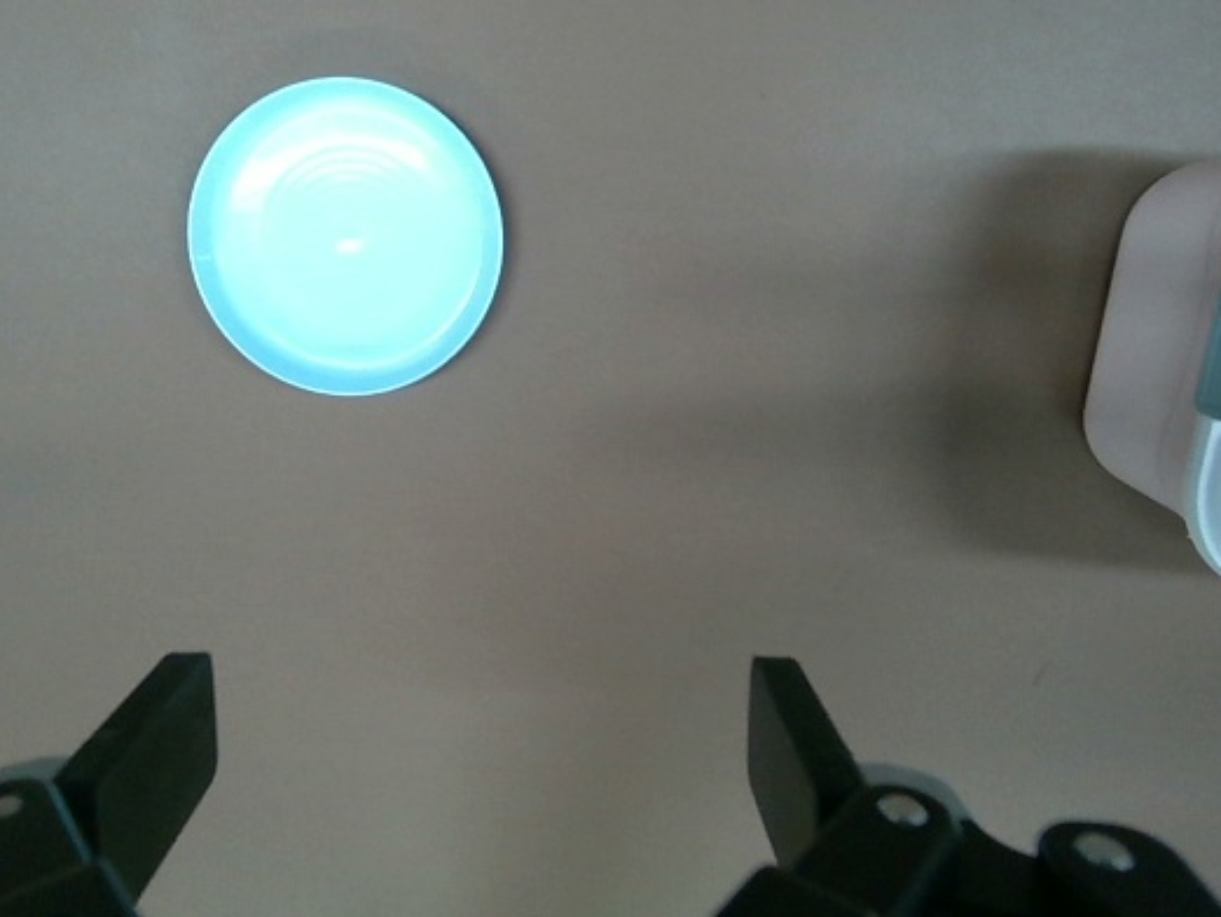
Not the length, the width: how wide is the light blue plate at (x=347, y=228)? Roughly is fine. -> Around 0.18 meters
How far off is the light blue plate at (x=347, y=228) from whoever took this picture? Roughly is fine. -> Around 0.54 meters
